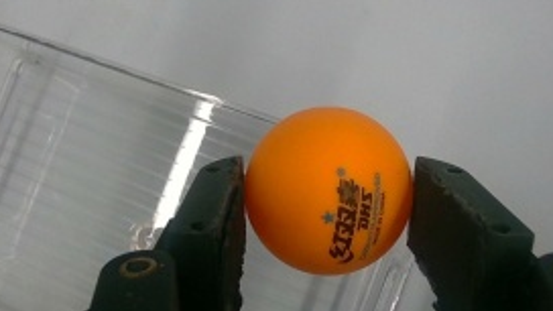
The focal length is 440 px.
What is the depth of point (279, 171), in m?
0.082
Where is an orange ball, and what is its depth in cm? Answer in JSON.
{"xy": [328, 173], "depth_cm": 7.8}
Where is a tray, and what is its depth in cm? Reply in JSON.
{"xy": [35, 149], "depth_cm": 27.6}
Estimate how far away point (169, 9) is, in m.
0.273
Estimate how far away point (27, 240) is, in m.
0.272
